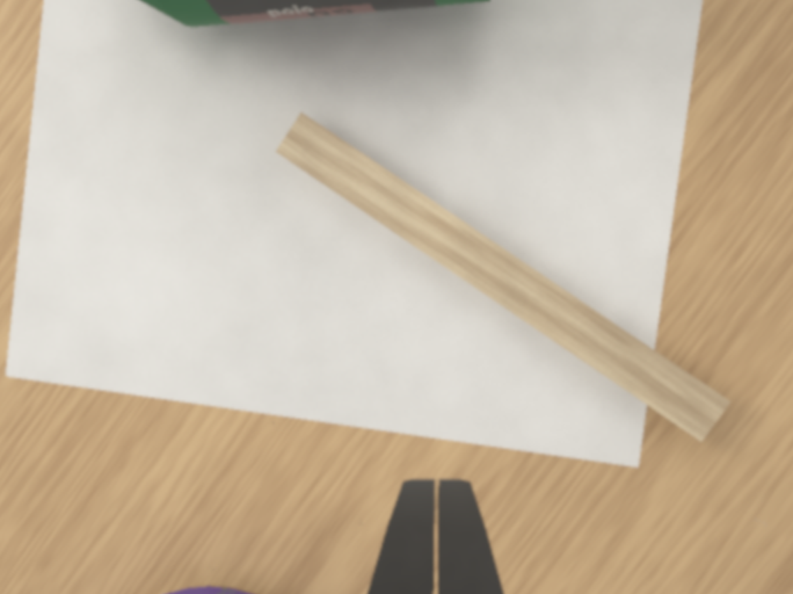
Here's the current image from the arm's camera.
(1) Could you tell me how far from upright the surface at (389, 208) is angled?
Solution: 90 degrees
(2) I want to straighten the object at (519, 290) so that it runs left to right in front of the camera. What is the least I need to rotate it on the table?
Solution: 34 degrees
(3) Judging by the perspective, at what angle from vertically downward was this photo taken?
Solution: 9 degrees
